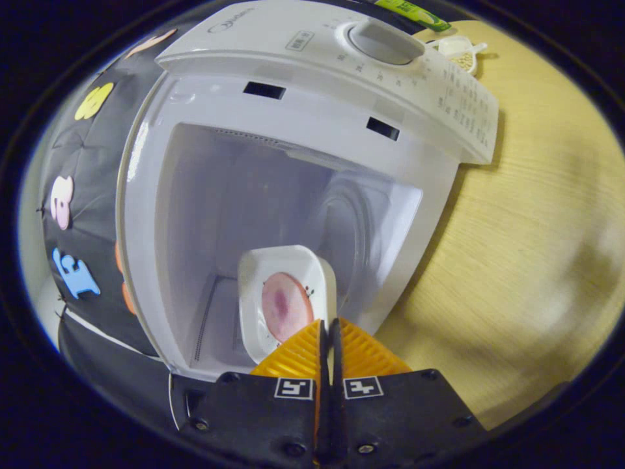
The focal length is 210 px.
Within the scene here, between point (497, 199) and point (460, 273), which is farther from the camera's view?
point (460, 273)

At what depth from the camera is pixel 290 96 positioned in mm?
103

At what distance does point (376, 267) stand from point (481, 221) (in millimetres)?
111

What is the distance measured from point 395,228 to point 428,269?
0.204 ft

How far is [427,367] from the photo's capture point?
0.14 meters

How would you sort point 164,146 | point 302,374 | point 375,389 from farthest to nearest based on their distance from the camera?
point 164,146, point 302,374, point 375,389

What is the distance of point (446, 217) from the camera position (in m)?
0.17

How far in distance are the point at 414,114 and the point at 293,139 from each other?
78mm

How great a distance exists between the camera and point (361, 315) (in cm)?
19.6

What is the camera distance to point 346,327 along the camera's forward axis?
12.4cm

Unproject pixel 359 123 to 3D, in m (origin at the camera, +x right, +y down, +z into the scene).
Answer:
(0.030, -0.084, 0.118)

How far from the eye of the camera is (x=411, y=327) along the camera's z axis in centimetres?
17.9

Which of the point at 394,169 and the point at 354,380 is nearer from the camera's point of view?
the point at 354,380

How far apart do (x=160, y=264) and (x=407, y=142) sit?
0.22 meters

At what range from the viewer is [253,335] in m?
0.23

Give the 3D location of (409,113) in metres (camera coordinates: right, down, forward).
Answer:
(0.058, -0.084, 0.096)

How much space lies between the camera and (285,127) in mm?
112

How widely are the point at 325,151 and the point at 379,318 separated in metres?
0.19

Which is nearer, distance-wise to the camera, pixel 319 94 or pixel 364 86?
pixel 364 86

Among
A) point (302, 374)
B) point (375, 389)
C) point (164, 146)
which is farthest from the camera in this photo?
point (164, 146)

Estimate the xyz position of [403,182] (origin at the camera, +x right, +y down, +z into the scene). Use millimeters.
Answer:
(68, -45, 141)

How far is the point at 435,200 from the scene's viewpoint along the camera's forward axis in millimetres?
152

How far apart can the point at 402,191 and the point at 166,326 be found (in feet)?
0.88
